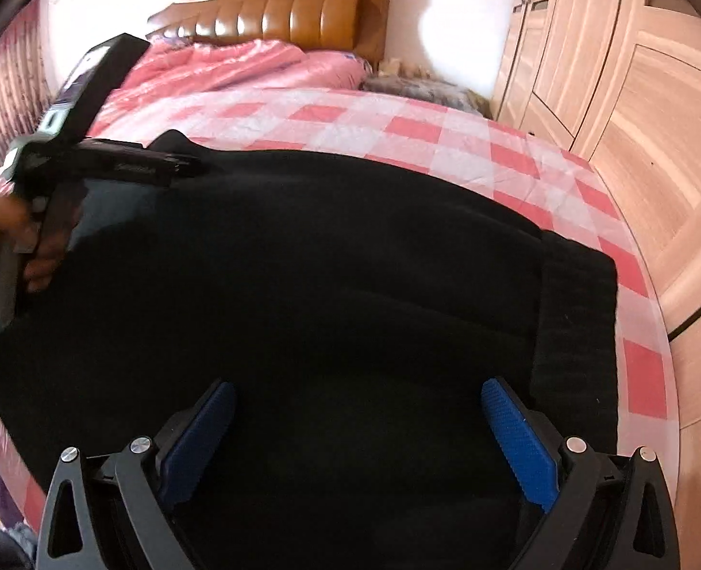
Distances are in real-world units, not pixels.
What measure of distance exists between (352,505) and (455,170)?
24.4 cm

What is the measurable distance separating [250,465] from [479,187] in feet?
0.779

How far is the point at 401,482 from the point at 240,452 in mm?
56

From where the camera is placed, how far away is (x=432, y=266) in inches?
4.78

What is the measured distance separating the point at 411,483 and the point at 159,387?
0.103 m

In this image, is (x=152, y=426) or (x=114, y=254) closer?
(x=152, y=426)

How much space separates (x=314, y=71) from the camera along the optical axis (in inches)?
34.66

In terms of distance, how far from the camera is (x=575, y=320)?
9.4 centimetres

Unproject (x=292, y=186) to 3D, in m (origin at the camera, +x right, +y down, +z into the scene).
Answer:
(-0.032, -0.055, 0.158)

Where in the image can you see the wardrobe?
[645,126]

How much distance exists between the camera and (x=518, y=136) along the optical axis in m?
0.301

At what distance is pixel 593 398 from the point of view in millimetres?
76

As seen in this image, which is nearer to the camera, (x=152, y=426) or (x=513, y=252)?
(x=152, y=426)

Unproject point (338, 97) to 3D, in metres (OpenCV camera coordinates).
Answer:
(-0.017, -0.247, 0.335)

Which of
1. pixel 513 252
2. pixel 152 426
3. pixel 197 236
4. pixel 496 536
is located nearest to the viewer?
pixel 496 536

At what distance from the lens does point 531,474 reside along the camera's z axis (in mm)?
57

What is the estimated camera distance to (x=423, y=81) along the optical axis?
45.79 inches

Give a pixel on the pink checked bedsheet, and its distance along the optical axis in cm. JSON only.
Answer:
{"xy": [452, 141], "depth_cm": 26.4}

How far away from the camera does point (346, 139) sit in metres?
0.251
